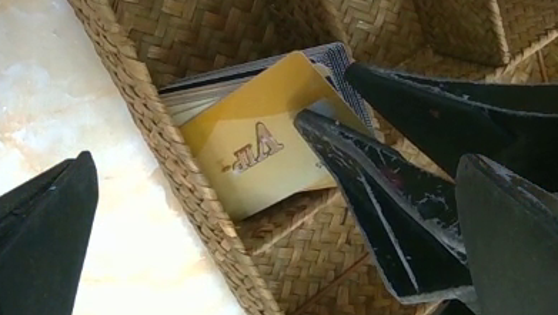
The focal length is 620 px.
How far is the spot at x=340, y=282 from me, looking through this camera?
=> The camera sees the spot at x=340, y=282 at a depth of 38.4 cm.
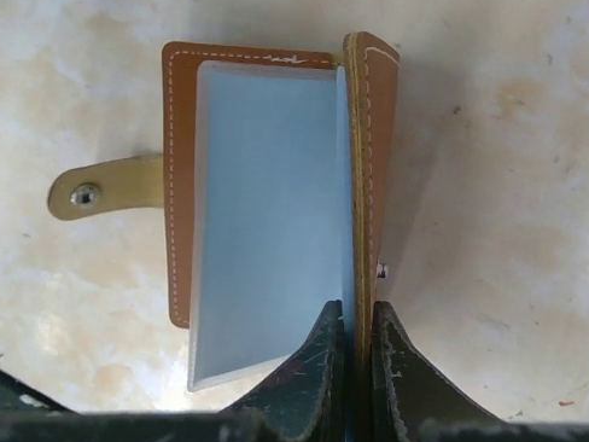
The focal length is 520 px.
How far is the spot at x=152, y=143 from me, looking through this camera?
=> The camera sees the spot at x=152, y=143 at a depth of 21.7 cm.
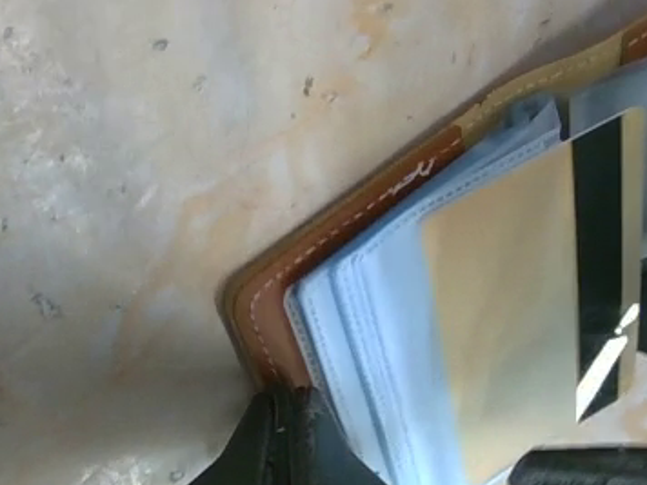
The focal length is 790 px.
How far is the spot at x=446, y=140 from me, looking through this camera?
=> The camera sees the spot at x=446, y=140 at a depth of 15.4 cm.
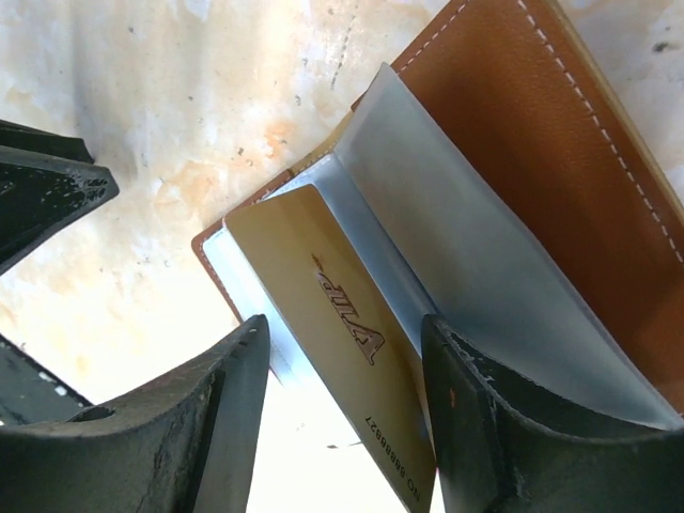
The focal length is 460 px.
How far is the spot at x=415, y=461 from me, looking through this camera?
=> The camera sees the spot at x=415, y=461 at a depth of 12.3 cm.
